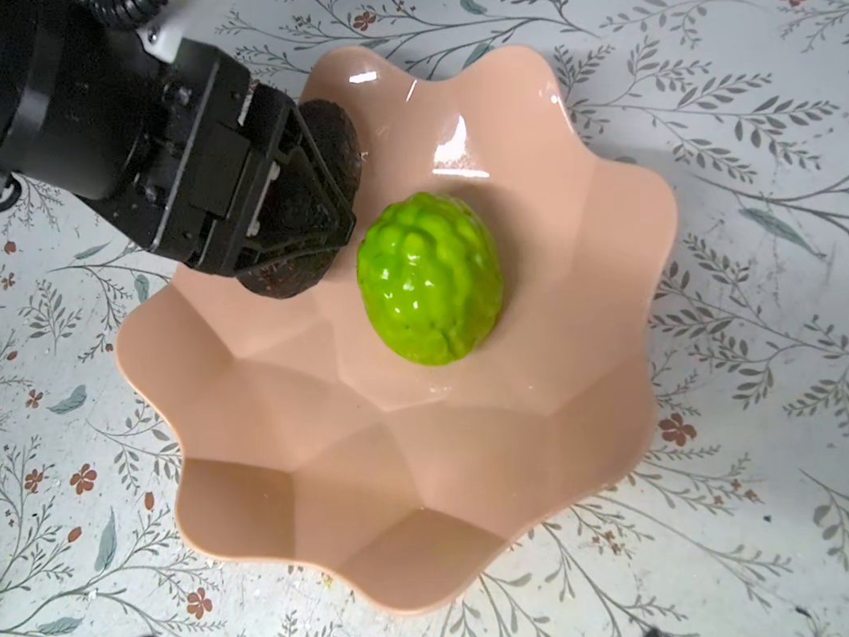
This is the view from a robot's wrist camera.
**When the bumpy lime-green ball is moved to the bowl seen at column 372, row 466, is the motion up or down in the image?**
down

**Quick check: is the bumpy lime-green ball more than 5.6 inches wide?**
no

